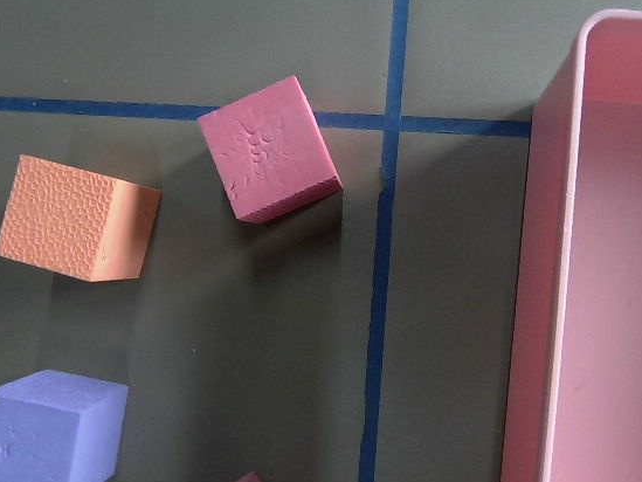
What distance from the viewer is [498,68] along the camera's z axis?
34.1 centimetres

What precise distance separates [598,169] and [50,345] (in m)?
0.376

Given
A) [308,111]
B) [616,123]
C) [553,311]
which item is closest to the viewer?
[553,311]

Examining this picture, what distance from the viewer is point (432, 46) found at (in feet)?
1.135

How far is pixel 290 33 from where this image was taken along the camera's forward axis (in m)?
0.356

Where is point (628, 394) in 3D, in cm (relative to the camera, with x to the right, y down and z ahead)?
(18.8, 9.4, 32.7)

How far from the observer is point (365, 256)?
349 mm

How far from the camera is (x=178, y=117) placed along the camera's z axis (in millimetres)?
364

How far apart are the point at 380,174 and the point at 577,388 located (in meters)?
0.180

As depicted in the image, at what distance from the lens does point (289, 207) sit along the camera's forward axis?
1.100 feet

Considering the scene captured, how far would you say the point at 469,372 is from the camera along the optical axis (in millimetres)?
340

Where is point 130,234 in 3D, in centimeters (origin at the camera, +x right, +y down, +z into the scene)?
(-11.7, -0.4, 33.6)

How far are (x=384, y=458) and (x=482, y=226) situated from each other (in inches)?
6.31

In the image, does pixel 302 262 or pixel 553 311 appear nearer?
pixel 553 311

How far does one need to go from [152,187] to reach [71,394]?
139mm

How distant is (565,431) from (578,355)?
1.87 inches

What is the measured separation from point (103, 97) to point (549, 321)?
0.312 m

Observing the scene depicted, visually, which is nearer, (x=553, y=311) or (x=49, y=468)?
(x=553, y=311)

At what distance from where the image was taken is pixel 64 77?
1.226 feet

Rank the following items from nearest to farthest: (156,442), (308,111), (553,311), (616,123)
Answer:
(553,311) → (308,111) → (616,123) → (156,442)

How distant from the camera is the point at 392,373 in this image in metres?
0.346

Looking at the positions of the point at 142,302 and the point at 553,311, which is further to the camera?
the point at 142,302

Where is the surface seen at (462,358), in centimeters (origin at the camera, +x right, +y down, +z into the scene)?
(9.0, 7.4, 34.1)
